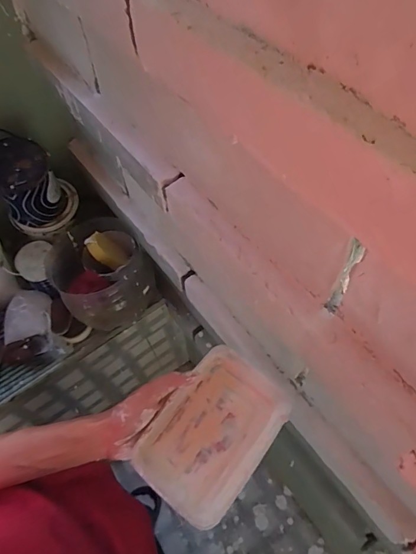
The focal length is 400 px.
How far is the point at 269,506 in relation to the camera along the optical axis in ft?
4.30

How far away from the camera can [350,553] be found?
1232 millimetres

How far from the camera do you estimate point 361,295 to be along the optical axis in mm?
442

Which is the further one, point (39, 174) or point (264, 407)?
point (39, 174)

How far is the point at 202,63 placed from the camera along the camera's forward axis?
347 mm

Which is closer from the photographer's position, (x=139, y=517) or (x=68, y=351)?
(x=139, y=517)

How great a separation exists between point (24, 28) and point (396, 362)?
0.94 metres

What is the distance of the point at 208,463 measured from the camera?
45.8 cm

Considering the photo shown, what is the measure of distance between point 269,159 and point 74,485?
43.1cm

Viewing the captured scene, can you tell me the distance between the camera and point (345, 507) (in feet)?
2.90

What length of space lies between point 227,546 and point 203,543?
76 millimetres

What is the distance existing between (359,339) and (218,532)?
1.09 metres

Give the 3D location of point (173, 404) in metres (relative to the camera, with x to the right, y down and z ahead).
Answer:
(-0.039, 0.142, 0.450)

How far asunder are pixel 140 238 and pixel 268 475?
91.8 centimetres

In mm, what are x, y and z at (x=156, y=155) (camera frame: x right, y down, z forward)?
(-85, -201, 665)

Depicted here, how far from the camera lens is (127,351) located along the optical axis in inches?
47.02

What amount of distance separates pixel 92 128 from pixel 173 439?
1.964ft

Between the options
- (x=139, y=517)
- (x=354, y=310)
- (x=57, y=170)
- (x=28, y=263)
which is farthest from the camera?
(x=57, y=170)

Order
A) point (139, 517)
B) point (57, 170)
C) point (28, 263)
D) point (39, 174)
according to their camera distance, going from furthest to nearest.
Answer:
point (57, 170) > point (28, 263) > point (39, 174) > point (139, 517)

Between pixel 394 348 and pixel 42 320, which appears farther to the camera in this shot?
pixel 42 320

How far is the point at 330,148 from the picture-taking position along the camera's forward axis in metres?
0.31

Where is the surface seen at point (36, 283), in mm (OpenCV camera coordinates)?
(-454, 16, 1067)

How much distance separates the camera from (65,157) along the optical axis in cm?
111.8
